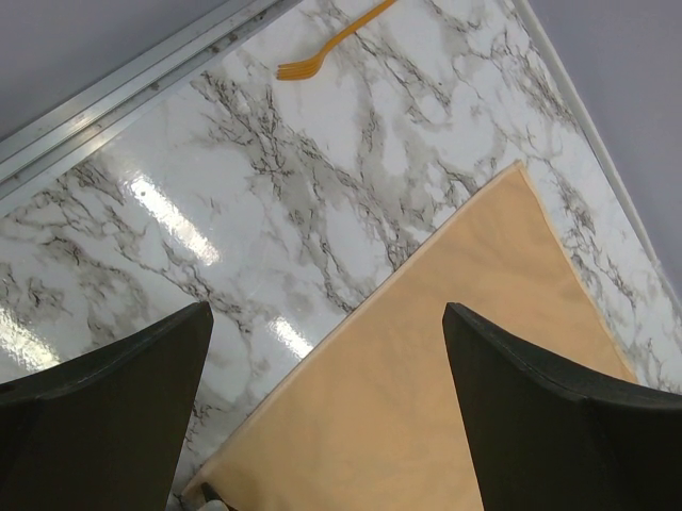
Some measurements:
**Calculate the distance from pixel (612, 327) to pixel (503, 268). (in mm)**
My estimate is 230 mm.

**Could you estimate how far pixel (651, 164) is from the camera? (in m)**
It's roughly 0.558 m from the lens.

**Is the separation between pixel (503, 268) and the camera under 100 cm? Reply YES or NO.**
YES

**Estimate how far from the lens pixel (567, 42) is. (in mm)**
The depth is 524 mm.

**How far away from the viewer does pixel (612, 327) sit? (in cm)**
58.0 cm, roughly.

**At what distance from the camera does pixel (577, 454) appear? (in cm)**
Estimated at 6.5 cm.

